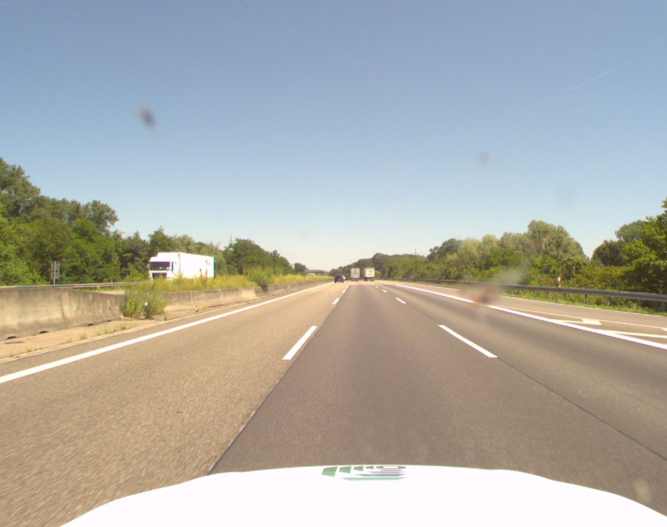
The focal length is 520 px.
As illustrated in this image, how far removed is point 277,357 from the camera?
9610mm

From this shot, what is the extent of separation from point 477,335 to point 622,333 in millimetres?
3510

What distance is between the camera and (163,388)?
7114mm

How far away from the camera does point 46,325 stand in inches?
542

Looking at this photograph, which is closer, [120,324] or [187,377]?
[187,377]

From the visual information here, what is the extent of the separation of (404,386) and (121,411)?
138 inches

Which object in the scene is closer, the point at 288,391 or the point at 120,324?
the point at 288,391

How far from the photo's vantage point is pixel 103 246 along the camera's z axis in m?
73.2

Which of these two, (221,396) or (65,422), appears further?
(221,396)

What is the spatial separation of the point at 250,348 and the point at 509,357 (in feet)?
17.0

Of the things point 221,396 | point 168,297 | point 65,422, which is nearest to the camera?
point 65,422

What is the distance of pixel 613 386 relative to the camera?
260 inches

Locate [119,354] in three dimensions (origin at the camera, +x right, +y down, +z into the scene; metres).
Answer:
(-4.11, 1.76, 10.25)

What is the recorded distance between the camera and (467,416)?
544 centimetres

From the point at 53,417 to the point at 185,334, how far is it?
8.02 meters

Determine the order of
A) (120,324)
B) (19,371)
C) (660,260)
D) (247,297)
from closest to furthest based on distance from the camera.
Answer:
(19,371) < (120,324) < (660,260) < (247,297)

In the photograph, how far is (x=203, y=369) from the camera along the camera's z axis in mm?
8528

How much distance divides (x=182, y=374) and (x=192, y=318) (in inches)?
456

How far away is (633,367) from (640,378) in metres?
0.99

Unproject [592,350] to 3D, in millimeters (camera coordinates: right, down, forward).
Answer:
(5017, 1661, 9766)

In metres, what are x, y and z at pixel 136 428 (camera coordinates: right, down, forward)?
(-1.95, 1.63, 5.25)

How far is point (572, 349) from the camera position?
10063 millimetres

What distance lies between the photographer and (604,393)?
20.5 feet
